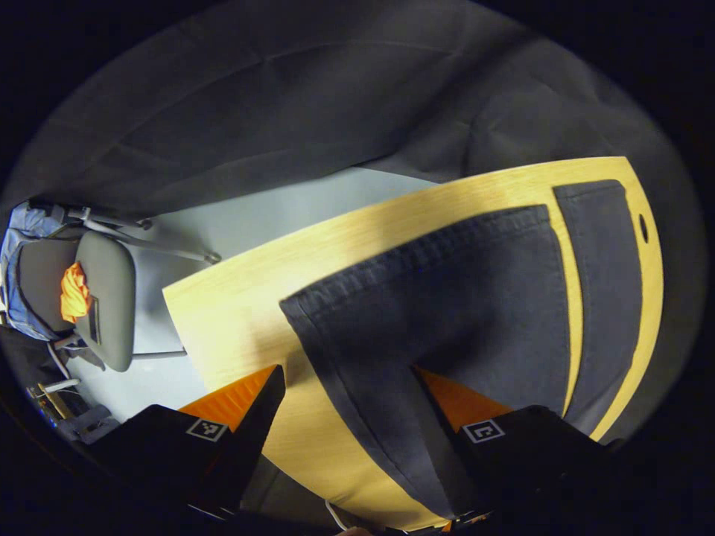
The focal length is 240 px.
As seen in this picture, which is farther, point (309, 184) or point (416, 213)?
point (309, 184)

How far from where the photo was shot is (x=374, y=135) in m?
0.617

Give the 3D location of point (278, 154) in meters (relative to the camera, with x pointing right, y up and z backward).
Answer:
(-0.250, 0.422, -0.663)

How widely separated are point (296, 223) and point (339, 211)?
19.7 centimetres

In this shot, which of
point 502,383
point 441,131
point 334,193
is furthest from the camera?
point 334,193

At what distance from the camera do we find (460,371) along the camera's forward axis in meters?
0.148

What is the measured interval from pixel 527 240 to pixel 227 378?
0.272 meters

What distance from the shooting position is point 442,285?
154 millimetres

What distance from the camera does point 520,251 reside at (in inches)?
6.19

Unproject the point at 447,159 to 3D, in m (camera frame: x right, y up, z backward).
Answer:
(0.319, 0.428, -0.709)

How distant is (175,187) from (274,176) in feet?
1.366

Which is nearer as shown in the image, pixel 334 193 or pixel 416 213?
pixel 416 213

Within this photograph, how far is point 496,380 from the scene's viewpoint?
5.79 inches

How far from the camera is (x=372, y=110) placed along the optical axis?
0.489 metres

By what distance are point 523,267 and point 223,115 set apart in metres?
0.650

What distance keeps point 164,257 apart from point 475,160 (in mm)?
1503

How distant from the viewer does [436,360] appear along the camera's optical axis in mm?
149

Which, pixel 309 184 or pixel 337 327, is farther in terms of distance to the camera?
pixel 309 184

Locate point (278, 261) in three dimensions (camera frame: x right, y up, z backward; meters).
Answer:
(-0.054, 0.005, -0.155)

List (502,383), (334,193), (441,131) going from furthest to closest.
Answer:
(334,193), (441,131), (502,383)

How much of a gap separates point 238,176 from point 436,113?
721 millimetres

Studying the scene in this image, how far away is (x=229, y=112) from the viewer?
1.264 ft

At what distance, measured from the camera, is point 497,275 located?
6.11 inches
